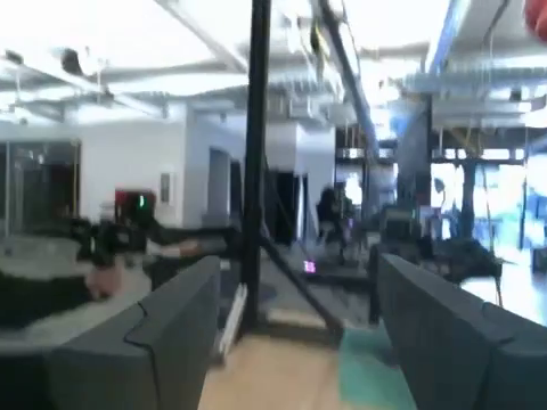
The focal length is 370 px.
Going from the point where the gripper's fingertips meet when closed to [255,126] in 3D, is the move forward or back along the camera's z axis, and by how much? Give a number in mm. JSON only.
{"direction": "forward", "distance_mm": 739}

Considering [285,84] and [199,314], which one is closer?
[199,314]

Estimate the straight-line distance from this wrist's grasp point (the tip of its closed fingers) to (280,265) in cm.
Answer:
72.1

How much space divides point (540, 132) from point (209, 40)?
448.3 centimetres

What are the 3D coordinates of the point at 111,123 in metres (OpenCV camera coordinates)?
(-2.516, -1.260, 5.694)

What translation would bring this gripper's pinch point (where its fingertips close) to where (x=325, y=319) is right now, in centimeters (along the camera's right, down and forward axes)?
(10.2, 22.6, 68.5)

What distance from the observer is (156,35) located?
4.428 metres

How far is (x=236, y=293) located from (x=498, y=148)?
5.397m

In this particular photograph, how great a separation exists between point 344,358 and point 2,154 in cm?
621.4

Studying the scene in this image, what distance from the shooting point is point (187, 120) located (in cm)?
579.1

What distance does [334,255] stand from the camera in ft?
4.708

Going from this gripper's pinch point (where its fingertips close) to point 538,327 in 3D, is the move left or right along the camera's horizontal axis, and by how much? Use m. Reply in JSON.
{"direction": "right", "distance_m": 0.038}

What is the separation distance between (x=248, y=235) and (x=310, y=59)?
4.371 m

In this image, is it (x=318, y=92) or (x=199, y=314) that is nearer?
(x=199, y=314)

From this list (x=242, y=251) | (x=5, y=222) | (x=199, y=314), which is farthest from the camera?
(x=5, y=222)

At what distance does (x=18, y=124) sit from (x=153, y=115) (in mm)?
1945

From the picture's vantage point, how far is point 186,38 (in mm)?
4478

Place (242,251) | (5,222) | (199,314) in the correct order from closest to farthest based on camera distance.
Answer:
(199,314)
(242,251)
(5,222)

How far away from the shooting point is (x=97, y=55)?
4.768 m

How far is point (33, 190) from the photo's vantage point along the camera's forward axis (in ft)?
17.919

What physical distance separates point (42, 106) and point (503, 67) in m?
6.386

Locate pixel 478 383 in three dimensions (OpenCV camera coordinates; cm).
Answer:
(3.6, 3.1, 6.5)

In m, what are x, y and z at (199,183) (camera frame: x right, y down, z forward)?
(-1.152, -0.328, 5.791)

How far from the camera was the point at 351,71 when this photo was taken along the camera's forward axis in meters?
3.980

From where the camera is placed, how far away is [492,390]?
0.061m

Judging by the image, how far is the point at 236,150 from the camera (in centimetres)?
593.3

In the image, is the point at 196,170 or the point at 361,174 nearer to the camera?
the point at 361,174
